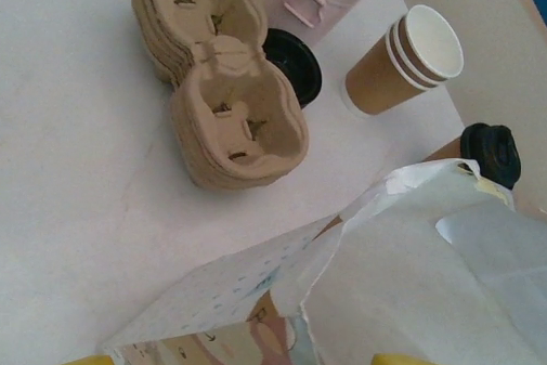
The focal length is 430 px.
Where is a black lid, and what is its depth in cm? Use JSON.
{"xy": [486, 143], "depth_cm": 46.8}
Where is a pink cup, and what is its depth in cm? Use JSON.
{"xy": [305, 4], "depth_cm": 42.2}
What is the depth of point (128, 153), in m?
0.375
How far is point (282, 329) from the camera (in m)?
0.097
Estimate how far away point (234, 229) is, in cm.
40.5
